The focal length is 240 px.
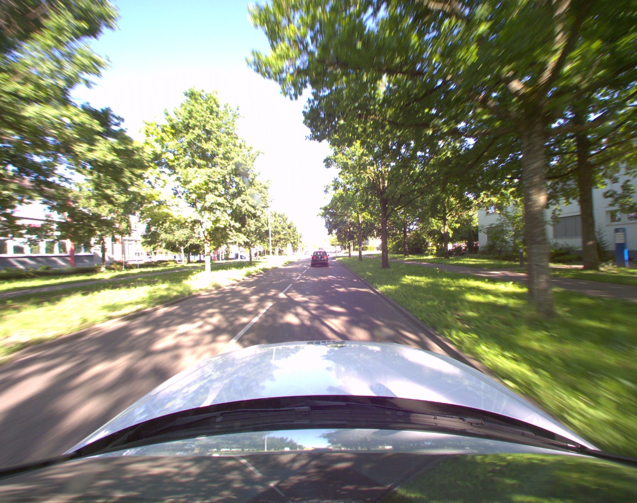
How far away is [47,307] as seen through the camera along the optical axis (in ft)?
22.4

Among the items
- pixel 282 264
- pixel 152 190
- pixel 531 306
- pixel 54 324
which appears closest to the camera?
pixel 531 306

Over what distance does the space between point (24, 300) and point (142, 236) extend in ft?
76.5

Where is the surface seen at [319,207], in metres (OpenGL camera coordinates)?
(-0.38, 4.47, -25.58)

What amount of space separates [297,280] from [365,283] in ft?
11.8

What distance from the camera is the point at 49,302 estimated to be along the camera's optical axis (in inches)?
326

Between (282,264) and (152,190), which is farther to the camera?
(282,264)

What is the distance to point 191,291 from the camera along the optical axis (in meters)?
9.41

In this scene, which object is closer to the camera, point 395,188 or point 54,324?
point 54,324

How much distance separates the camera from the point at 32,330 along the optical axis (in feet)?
16.0

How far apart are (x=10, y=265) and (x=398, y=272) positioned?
87.2 feet

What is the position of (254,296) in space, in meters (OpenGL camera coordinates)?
(-2.39, -1.62, -8.34)

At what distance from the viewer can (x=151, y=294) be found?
8.55m

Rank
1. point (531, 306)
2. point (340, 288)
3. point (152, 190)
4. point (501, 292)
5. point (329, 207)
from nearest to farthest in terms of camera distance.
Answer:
point (531, 306) < point (501, 292) < point (152, 190) < point (340, 288) < point (329, 207)

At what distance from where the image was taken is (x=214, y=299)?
840cm

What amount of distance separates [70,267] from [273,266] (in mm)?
16953

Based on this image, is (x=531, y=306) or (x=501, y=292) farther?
(x=501, y=292)

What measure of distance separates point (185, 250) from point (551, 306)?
39477 mm

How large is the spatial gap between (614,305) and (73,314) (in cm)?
1237

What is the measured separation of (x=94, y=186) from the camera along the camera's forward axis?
8239mm

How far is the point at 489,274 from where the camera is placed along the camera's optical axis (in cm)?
1151

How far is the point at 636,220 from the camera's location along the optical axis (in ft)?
50.7

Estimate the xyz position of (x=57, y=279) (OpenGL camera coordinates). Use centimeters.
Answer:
(-1794, -194, -1610)
